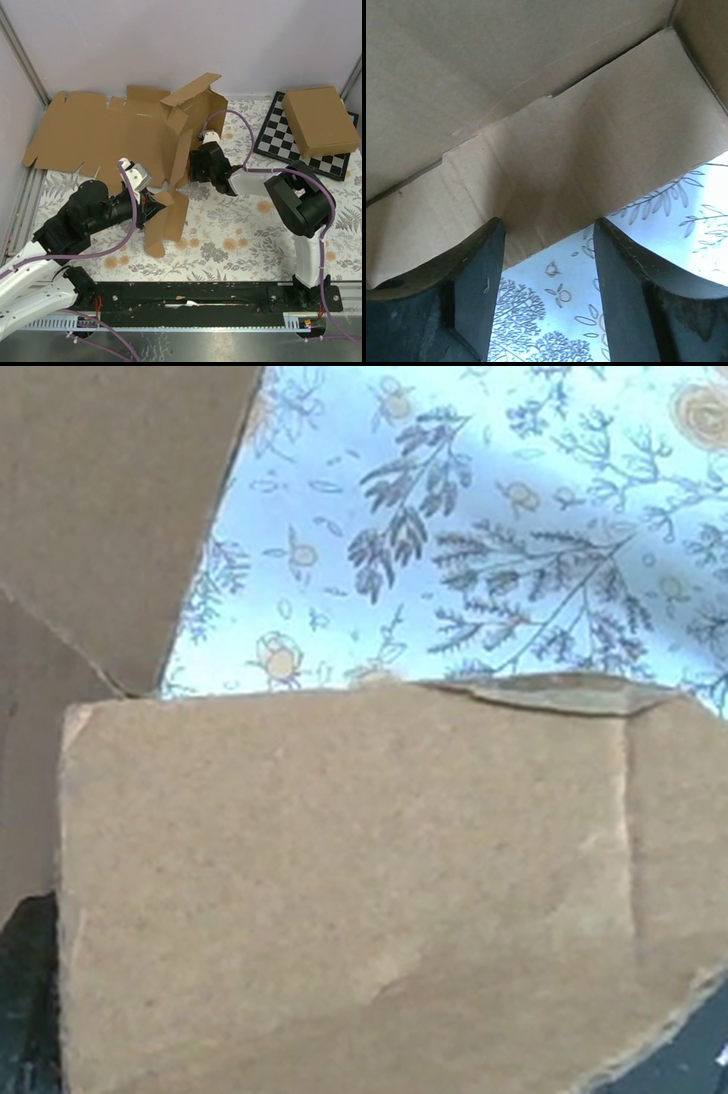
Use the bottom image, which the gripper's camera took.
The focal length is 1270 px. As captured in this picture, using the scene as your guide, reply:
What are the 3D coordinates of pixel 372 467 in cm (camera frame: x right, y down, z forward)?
(0.1, -10.3, 51.2)

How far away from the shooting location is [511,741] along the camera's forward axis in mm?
97

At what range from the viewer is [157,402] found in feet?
0.35

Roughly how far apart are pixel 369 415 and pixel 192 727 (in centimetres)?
44.8

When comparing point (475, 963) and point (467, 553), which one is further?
point (467, 553)

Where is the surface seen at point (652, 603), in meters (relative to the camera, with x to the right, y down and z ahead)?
(0.108, -0.049, 0.523)

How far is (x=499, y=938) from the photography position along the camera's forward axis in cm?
9.1

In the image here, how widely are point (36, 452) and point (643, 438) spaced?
1.574ft

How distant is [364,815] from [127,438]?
41mm

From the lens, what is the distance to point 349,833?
93mm

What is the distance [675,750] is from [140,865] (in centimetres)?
4.0

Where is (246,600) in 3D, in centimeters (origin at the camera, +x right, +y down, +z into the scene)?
(-4.4, -4.7, 46.4)

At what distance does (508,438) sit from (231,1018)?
0.48 meters

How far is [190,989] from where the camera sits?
0.09 metres

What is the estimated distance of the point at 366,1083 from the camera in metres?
0.08

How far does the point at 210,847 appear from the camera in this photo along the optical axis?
0.300 feet

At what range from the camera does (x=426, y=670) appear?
0.48 m

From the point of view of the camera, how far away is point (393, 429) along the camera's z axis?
0.53 m
